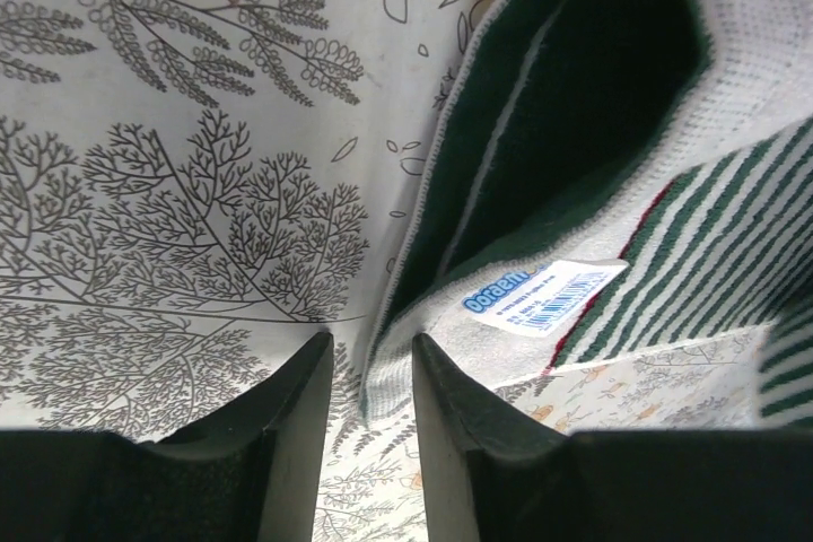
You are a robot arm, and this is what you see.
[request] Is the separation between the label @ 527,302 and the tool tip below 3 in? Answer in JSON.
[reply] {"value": true}
